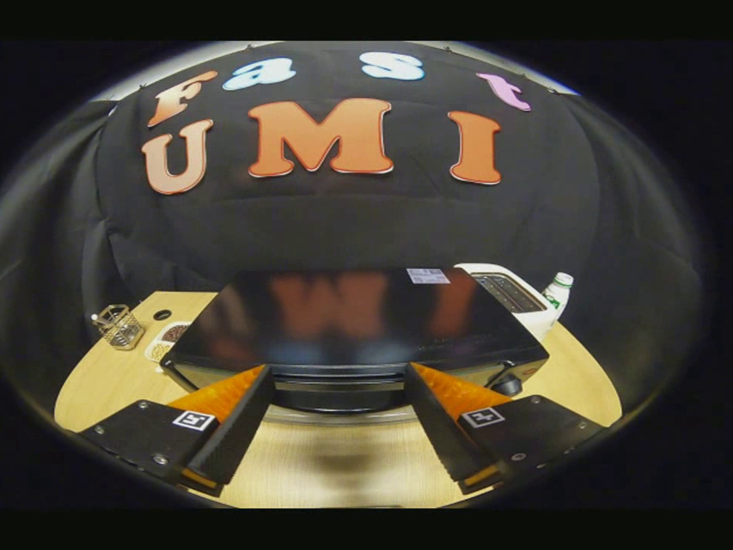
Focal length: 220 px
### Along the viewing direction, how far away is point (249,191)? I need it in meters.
Approx. 0.516 meters

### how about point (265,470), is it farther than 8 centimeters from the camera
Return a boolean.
True

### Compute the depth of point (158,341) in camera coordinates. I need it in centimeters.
Approx. 23.1 centimeters

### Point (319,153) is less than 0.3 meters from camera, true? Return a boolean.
False

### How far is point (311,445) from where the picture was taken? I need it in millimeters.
Approx. 168 millimeters

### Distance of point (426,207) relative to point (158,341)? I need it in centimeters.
Approx. 72.2 centimeters

